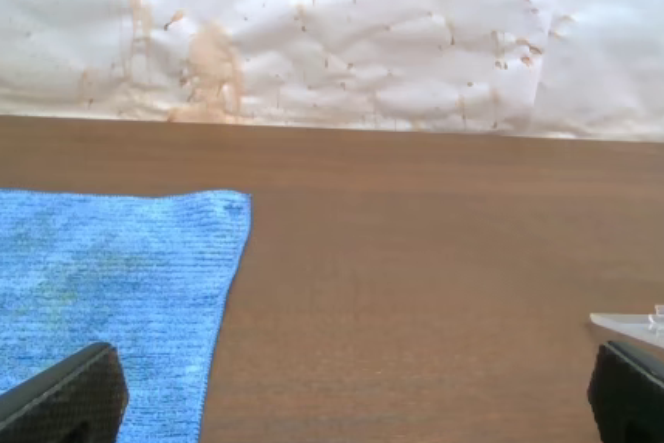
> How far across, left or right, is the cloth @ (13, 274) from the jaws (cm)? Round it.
Roughly 25 centimeters left.
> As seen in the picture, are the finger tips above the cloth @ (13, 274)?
No.
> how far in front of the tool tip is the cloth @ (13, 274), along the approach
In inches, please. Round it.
Around 8 inches to go.
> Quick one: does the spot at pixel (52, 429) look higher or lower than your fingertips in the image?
The spot at pixel (52, 429) is lower in the image.
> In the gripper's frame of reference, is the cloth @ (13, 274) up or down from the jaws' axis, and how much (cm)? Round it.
Go 14 centimeters down.
